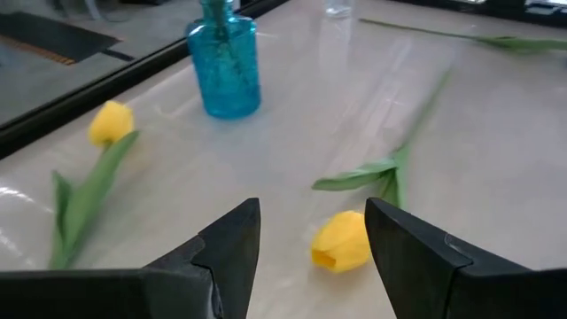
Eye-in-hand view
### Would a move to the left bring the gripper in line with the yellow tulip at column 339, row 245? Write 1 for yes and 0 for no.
0

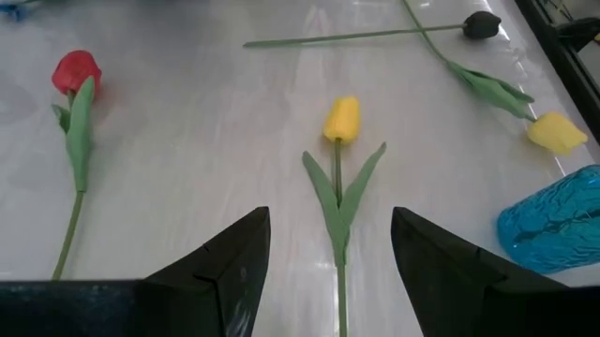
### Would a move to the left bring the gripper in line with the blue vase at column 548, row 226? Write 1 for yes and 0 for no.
0

